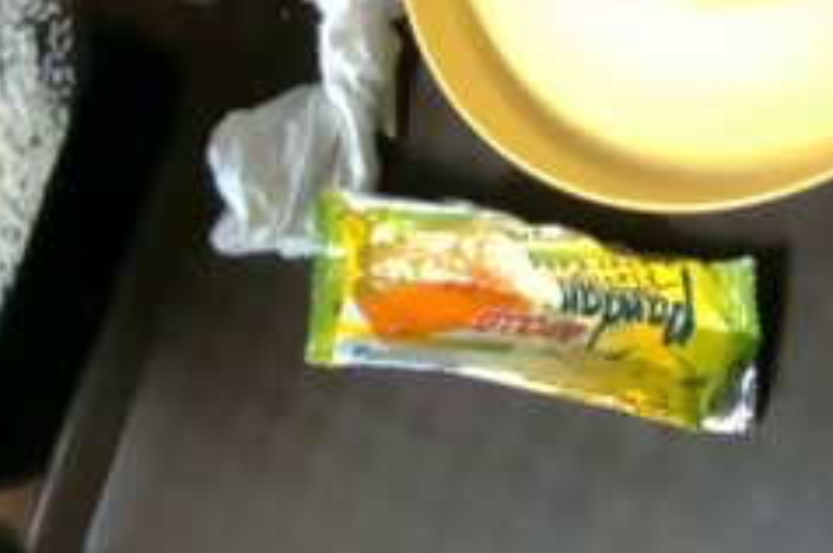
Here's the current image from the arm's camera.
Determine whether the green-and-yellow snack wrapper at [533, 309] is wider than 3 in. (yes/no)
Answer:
no
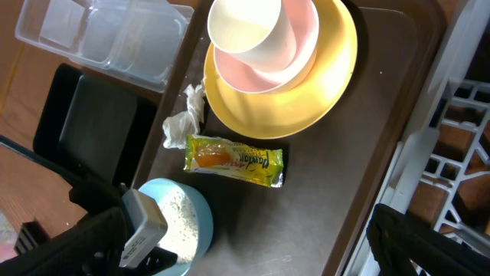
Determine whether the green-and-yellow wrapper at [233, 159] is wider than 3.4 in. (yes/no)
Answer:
no
